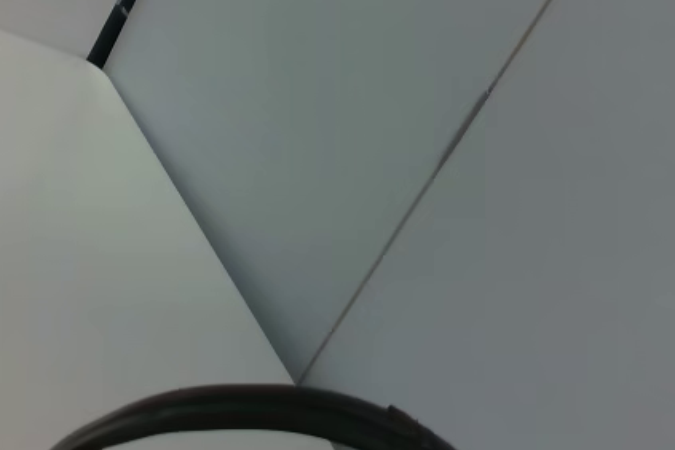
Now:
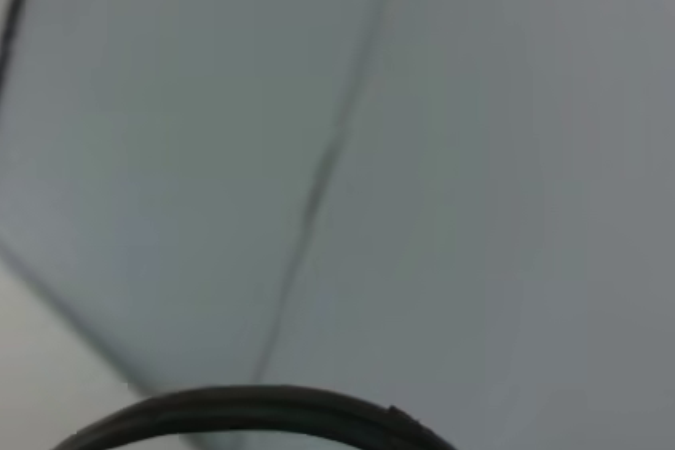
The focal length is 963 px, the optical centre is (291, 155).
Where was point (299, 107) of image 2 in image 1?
[466, 42]
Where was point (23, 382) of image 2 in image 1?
[123, 239]
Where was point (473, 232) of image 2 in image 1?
[621, 222]
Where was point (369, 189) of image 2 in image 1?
[519, 147]
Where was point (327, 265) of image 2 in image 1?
[452, 212]
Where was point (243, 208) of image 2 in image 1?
[379, 130]
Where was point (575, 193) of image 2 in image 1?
out of view
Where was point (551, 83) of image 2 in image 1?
out of view
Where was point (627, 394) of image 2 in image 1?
out of view
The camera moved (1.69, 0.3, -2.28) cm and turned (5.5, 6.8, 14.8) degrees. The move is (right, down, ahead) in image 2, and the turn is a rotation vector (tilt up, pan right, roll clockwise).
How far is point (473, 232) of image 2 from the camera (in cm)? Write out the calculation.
Match in image 1: (621, 222)
Lens distortion: small
Corrected for the turn = (621, 222) rotated by (-5.5, -6.8, -14.8) degrees = (518, 241)
Parallax in x = 518 − 473 = 45 px
Pixels from centre = 518 − 291 = 227 px
Depth = (focal length × move right − pixels from centre × move ahead) ÷ parallax = (963 × 1.69 − 227 × (-2.28)) ÷ 45 = (1627.47 − (-517.56)) ÷ 45 = 2145.03 ÷ 45 = 47.7 cm
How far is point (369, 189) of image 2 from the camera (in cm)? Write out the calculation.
Match in image 1: (519, 147)
Lens distortion: small
Corrected for the turn = (519, 147) rotated by (-5.5, -6.8, -14.8) degrees = (405, 195)
Parallax in x = 405 − 369 = 36 px
Pixels from centre = 405 − 291 = 114 px
Depth = (focal length × move right − pixels from centre × move ahead) ÷ parallax = (963 × 1.69 − 114 × (-2.28)) ÷ 36 = (1627.47 − (-259.92)) ÷ 36 = 1887.39 ÷ 36 = 52.4 cm
